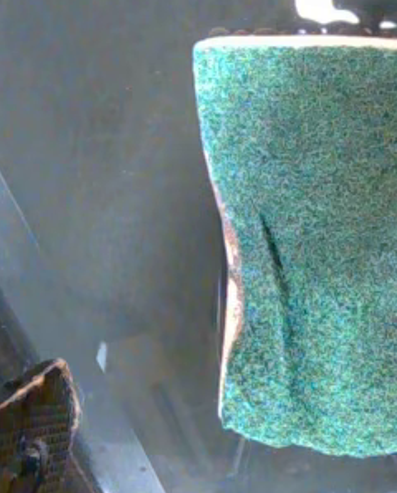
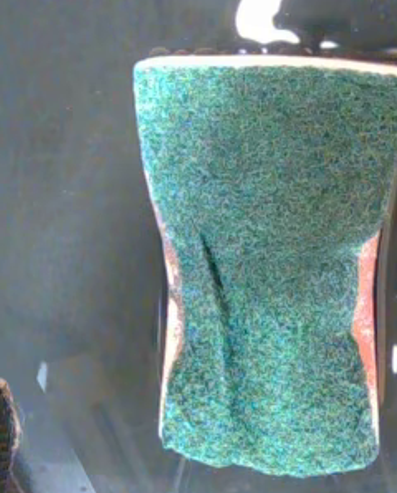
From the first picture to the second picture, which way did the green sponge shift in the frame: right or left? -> left
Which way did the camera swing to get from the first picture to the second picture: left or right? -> right
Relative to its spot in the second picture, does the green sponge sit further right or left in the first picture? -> right
